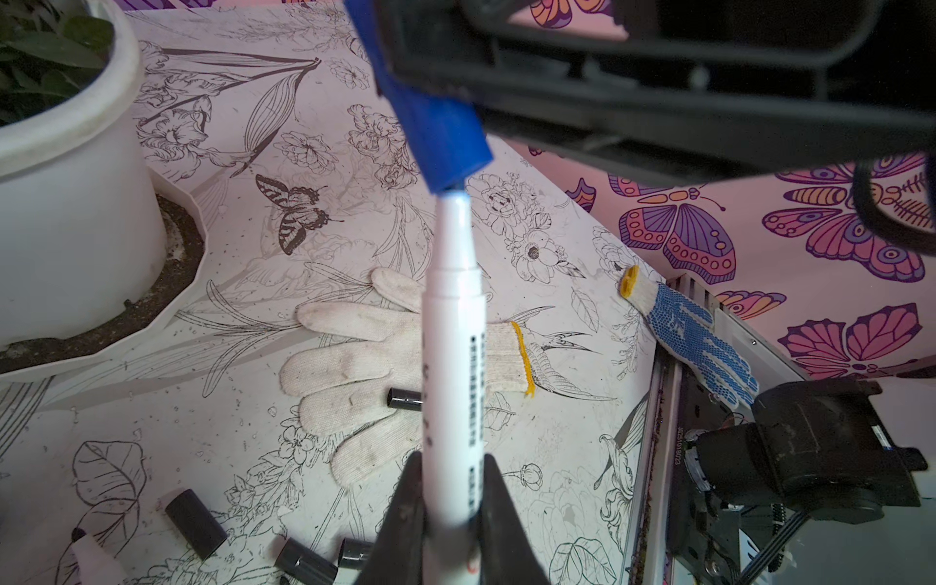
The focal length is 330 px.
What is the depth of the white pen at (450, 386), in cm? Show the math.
True span ≈ 1.2 cm
Edge pixels: (423, 386), (484, 386)
Span in pixels = 484 - 423 = 61 px
Distance = focal length × true span / span in pixels = 330 × 1.2 / 61 = 6.5 cm
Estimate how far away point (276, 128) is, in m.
0.36
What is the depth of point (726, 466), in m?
0.30
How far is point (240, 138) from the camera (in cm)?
33.3
